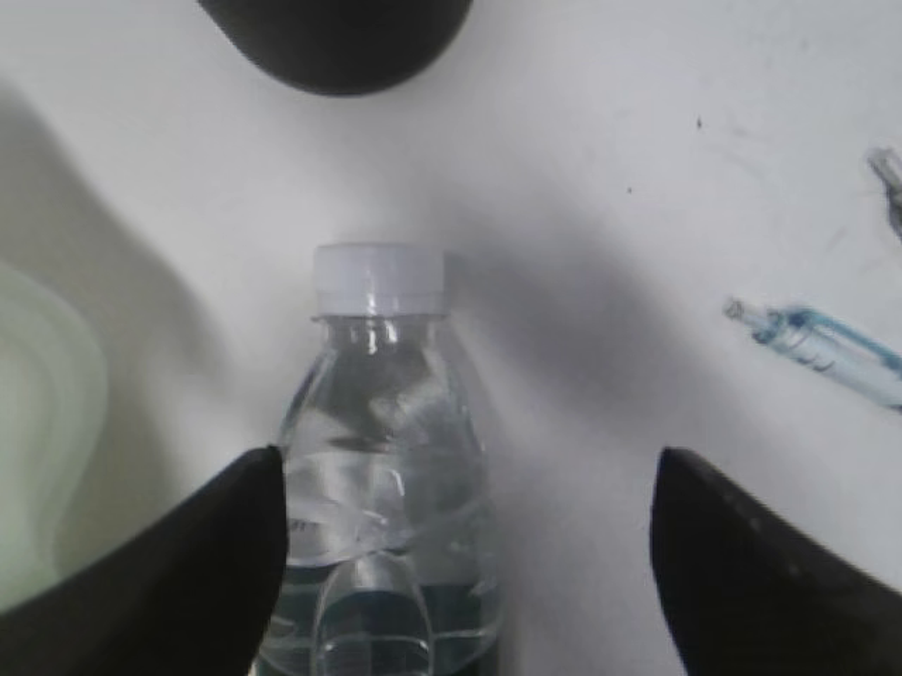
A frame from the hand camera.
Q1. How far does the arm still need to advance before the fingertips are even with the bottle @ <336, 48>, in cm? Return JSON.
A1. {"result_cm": 7.3}

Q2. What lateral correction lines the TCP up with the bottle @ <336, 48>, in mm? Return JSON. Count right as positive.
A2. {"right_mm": -30}

